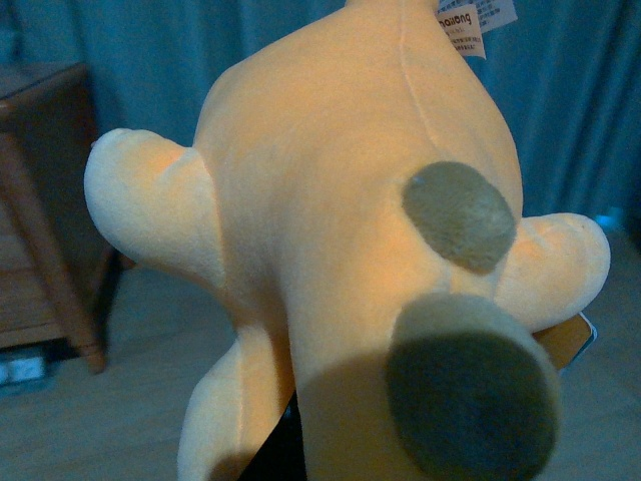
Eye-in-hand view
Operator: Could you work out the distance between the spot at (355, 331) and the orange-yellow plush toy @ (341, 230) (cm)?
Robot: 1.6cm
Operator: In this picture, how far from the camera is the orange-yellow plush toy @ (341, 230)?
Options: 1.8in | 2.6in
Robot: 2.6in
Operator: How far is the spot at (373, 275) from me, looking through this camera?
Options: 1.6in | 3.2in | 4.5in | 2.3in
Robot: 2.3in
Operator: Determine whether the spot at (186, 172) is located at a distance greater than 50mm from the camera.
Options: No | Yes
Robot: Yes
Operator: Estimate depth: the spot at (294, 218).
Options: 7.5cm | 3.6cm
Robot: 7.5cm
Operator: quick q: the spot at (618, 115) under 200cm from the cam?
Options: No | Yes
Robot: Yes
